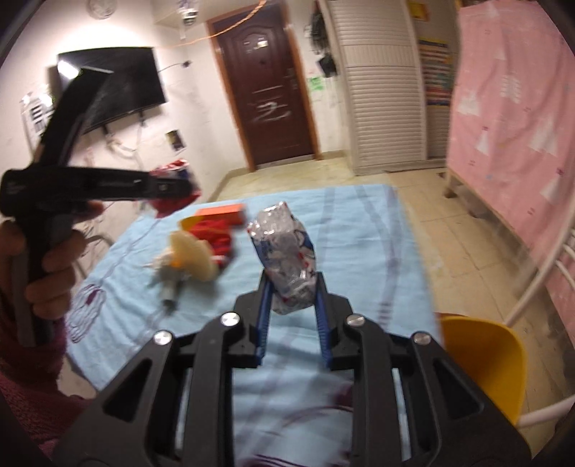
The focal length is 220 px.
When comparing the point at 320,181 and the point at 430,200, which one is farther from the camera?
the point at 320,181

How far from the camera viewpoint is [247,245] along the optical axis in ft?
0.968

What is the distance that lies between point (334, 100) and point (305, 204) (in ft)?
6.921

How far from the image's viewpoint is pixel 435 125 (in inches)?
64.40

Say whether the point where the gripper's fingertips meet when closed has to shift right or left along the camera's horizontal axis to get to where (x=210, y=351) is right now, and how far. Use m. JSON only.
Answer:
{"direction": "left", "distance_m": 0.027}

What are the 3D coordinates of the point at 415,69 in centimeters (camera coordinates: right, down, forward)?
(108.1, -137.1, 133.0)

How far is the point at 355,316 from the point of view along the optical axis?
7.9cm

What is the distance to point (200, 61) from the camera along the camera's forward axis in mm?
1832

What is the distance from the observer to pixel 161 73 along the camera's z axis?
1347 mm

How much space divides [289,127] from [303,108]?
0.944ft

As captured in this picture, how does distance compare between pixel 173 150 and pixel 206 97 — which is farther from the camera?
pixel 206 97

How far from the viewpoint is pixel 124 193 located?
11.3cm

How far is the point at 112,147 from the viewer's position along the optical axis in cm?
95.2

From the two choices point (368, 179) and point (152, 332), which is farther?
point (368, 179)

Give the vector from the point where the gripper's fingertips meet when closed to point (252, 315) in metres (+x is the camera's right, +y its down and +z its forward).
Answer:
(-0.017, 0.000, -0.045)

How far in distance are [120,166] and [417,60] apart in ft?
7.942

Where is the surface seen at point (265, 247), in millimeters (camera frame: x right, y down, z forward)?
(-13, 10, 111)

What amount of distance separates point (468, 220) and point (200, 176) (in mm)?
2347

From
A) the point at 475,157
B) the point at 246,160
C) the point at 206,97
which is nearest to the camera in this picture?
the point at 475,157

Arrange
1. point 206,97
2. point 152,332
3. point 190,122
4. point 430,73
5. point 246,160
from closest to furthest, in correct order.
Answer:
point 152,332, point 430,73, point 190,122, point 206,97, point 246,160

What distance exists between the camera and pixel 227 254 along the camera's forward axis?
278 mm

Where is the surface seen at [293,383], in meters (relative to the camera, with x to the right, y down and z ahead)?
(0.002, 0.122, 0.140)

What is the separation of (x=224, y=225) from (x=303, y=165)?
2.342 meters

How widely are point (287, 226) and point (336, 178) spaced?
2049 millimetres

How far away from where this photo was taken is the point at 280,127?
2399 mm

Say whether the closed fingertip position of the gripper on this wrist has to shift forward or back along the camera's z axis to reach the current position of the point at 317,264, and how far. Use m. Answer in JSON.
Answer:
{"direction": "forward", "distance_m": 0.112}

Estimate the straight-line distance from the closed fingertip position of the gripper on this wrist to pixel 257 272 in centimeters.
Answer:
12.8
